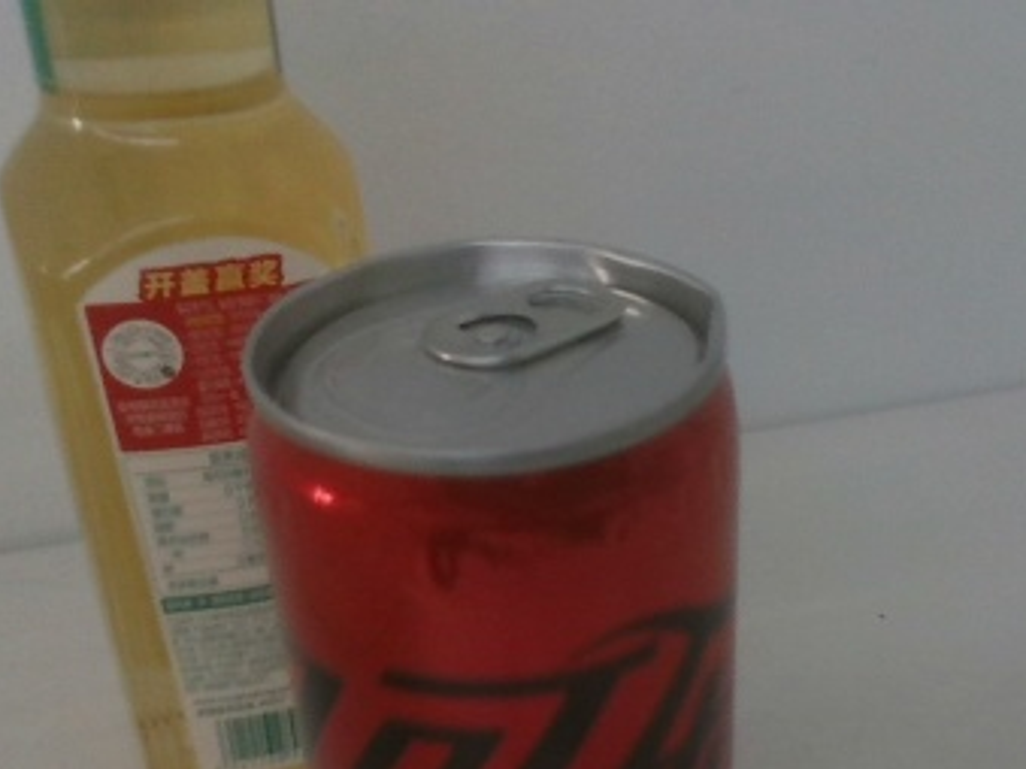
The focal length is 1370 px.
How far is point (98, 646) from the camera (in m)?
0.353
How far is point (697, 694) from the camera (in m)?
0.170
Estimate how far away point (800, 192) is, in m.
0.402
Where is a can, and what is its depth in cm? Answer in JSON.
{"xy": [500, 667], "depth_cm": 14.9}
